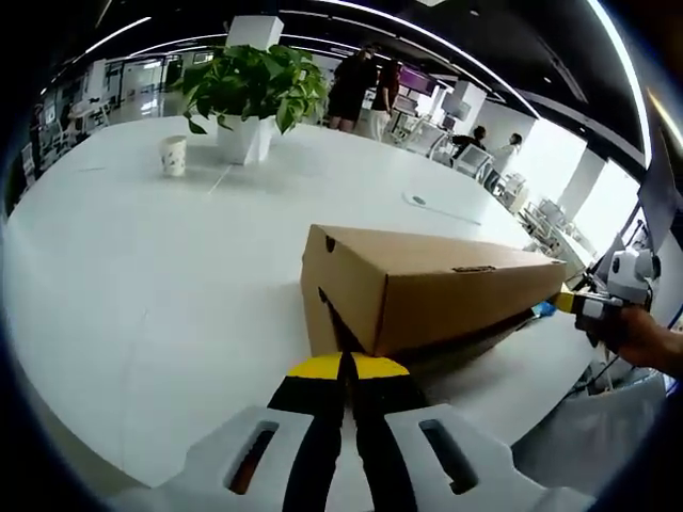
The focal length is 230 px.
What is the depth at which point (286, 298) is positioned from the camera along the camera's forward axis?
0.858 feet

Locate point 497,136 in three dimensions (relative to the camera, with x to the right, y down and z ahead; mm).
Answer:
(3967, -3168, 4458)

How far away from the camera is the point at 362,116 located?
255.6 centimetres

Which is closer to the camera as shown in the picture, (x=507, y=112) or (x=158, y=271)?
(x=158, y=271)

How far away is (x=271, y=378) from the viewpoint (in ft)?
0.614

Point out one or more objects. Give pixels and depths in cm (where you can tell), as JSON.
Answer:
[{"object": "smooth white counter", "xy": [139, 277]}, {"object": "plain brown cardboard shoe box", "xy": [428, 288], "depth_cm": 9.7}]

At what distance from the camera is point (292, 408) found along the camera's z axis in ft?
0.208

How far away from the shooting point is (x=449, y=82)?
5008 millimetres

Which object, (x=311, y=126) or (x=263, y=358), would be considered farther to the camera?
(x=311, y=126)

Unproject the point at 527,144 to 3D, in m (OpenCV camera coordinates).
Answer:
(4.295, -2.647, 3.671)

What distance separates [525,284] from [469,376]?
0.182 metres

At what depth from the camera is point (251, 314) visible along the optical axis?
0.756 ft

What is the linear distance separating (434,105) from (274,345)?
4.595 meters

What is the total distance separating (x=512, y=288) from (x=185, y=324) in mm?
305

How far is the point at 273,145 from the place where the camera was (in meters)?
0.615

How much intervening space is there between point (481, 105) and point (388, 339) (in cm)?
760.4

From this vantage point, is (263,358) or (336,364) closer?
(336,364)

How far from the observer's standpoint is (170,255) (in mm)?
241
